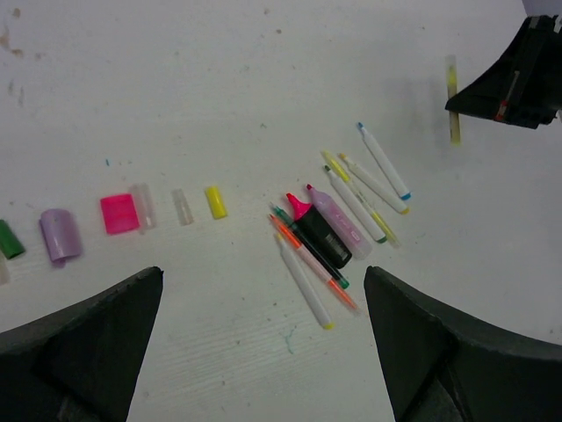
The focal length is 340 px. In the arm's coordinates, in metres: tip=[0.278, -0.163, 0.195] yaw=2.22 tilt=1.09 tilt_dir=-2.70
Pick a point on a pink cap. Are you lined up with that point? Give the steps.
Pink cap: pixel (119, 214)
Going straight down, the gripper lands at: (199, 277)
Gap right in the picture ~ -0.071 m
Gap up in the picture ~ 0.052 m
Picture right, in the arm's axes = (cos(yaw), sin(yaw)) = (cos(2.22), sin(2.22)) = (-0.605, 0.797)
Picture up, in the arm's axes = (-sin(yaw), cos(yaw)) = (-0.797, -0.605)
Move = gap right * picture right + gap up * picture up = -0.071 * (-0.605, 0.797) + 0.052 * (-0.797, -0.605) = (0.002, -0.088) m
Goal = tip + move = (0.278, -0.163) + (0.002, -0.088) = (0.280, -0.251) m
Distance to move = sqrt(0.002**2 + (-0.088)**2) = 0.088 m
Lined up (within 0.02 m)? 0.088 >= 0.02, so no
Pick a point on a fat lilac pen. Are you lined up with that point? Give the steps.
Fat lilac pen: pixel (341, 222)
Going straight down, the gripper lands at: (199, 277)
Gap right in the picture ~ 0.145 m
Gap up in the picture ~ 0.059 m
Picture right, in the arm's axes = (cos(yaw), sin(yaw)) = (cos(2.22), sin(2.22)) = (-0.605, 0.797)
Picture up, in the arm's axes = (-sin(yaw), cos(yaw)) = (-0.797, -0.605)
Move = gap right * picture right + gap up * picture up = 0.145 * (-0.605, 0.797) + 0.059 * (-0.797, -0.605) = (-0.135, 0.080) m
Goal = tip + move = (0.278, -0.163) + (-0.135, 0.080) = (0.143, -0.083) m
Distance to move = sqrt((-0.135)**2 + 0.080**2) = 0.157 m
Lined up (within 0.02 m)? 0.157 >= 0.02, so no
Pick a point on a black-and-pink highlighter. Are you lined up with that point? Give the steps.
Black-and-pink highlighter: pixel (318, 236)
Going straight down, the gripper lands at: (199, 277)
Gap right in the picture ~ 0.117 m
Gap up in the picture ~ 0.043 m
Picture right, in the arm's axes = (cos(yaw), sin(yaw)) = (cos(2.22), sin(2.22)) = (-0.605, 0.797)
Picture up, in the arm's axes = (-sin(yaw), cos(yaw)) = (-0.797, -0.605)
Move = gap right * picture right + gap up * picture up = 0.117 * (-0.605, 0.797) + 0.043 * (-0.797, -0.605) = (-0.105, 0.067) m
Goal = tip + move = (0.278, -0.163) + (-0.105, 0.067) = (0.173, -0.096) m
Distance to move = sqrt((-0.105)**2 + 0.067**2) = 0.125 m
Lined up (within 0.02 m)? 0.125 >= 0.02, so no
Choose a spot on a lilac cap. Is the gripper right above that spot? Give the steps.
Lilac cap: pixel (59, 235)
Going straight down, the gripper lands at: (199, 277)
Gap right in the picture ~ -0.112 m
Gap up in the picture ~ 0.030 m
Picture right, in the arm's axes = (cos(yaw), sin(yaw)) = (cos(2.22), sin(2.22)) = (-0.605, 0.797)
Picture up, in the arm's axes = (-sin(yaw), cos(yaw)) = (-0.797, -0.605)
Move = gap right * picture right + gap up * picture up = -0.112 * (-0.605, 0.797) + 0.030 * (-0.797, -0.605) = (0.044, -0.107) m
Goal = tip + move = (0.278, -0.163) + (0.044, -0.107) = (0.322, -0.270) m
Distance to move = sqrt(0.044**2 + (-0.107)**2) = 0.116 m
Lined up (within 0.02 m)? 0.116 >= 0.02, so no
